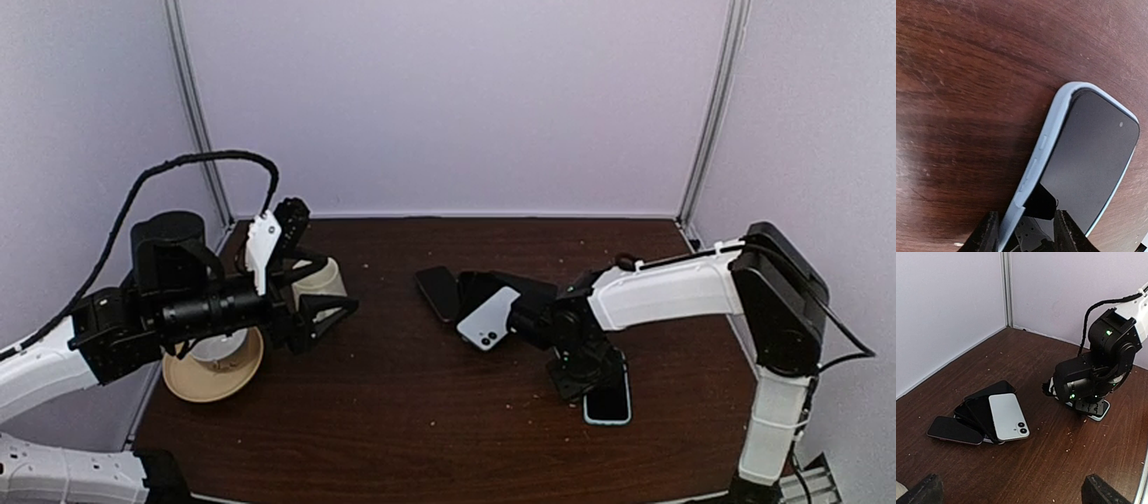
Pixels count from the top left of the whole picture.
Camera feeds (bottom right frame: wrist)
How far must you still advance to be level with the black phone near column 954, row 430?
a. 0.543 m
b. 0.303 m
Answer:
b.
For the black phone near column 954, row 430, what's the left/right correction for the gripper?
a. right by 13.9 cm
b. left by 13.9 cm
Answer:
b.
